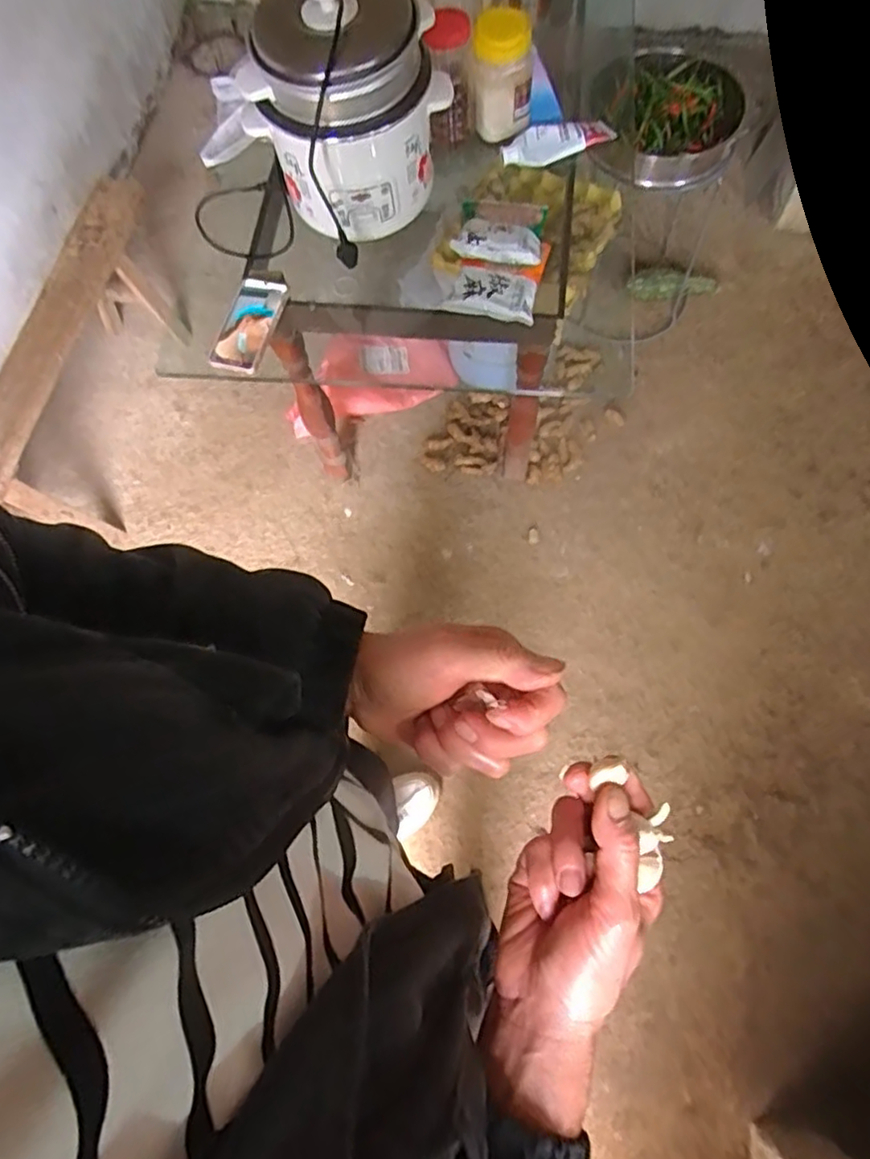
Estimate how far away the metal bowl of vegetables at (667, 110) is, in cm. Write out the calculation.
Edges: (588, 108), (746, 108)
Real size: about 32.6 cm
Size in the image = 746 - 588 = 158 px
Focal length: about 630 px
Depth = focal length * real size / size in the image = 630 * 32.6 / 158 = 130.0 cm
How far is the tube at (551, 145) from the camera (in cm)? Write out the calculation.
Edges: (500, 152), (617, 135)
Real size: about 20.2 cm
Size in the image = sqrt((617 - 500)^2 + (152 - 135)^2) = 118 px
Depth = focal length * real size / size in the image = 630 * 20.2 / 118 = 107.8 cm
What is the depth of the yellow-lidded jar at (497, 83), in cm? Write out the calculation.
Edges: (501, 5), (501, 144)
Real size: about 22.9 cm
Size in the image = 144 - 5 = 139 px
Depth = focal length * real size / size in the image = 630 * 22.9 / 139 = 103.8 cm
